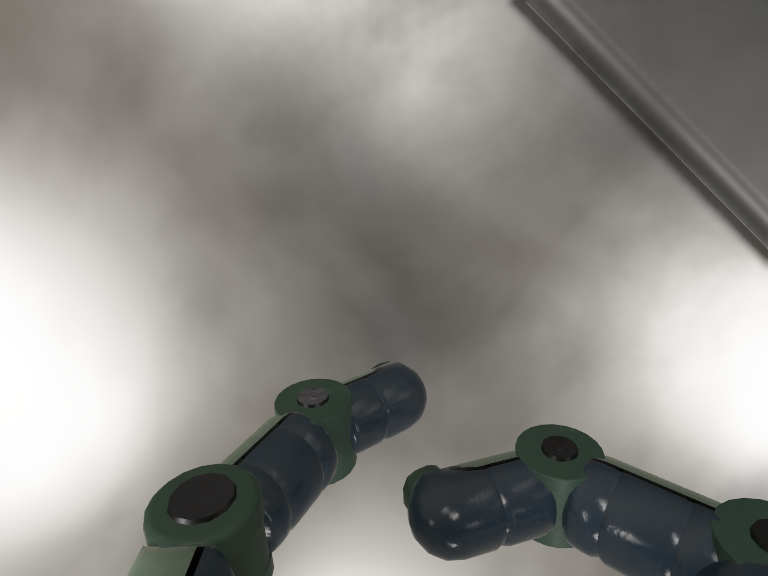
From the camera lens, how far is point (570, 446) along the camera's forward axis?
6.6 cm

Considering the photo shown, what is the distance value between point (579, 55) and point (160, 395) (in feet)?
0.345

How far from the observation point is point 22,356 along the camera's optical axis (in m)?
0.113

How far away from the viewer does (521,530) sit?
0.062 meters

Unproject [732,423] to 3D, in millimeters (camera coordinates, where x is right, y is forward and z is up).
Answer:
(70, 108, -27)

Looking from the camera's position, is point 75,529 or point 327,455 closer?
point 327,455

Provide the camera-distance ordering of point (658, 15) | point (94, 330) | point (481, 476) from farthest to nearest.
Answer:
point (94, 330) > point (658, 15) > point (481, 476)

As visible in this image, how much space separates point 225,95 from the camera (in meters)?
0.103

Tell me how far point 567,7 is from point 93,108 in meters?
0.090

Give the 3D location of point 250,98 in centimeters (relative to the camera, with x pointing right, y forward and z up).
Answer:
(-2.6, 10.3, 3.6)

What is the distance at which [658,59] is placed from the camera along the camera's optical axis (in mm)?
91

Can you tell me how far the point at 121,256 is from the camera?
109mm

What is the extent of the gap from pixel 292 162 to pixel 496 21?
0.046 metres

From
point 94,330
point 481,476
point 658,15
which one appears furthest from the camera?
point 94,330

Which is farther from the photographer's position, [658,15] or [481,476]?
[658,15]

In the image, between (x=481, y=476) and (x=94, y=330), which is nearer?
(x=481, y=476)

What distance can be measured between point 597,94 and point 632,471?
0.069 metres

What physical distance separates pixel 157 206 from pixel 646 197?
9.5cm

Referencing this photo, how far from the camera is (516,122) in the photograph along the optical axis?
0.333 ft

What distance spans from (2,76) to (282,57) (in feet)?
0.181

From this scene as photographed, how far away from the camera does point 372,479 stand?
0.370 ft

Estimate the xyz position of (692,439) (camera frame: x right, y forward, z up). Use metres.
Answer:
(0.062, 0.108, -0.031)

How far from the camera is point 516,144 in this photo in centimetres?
10.2
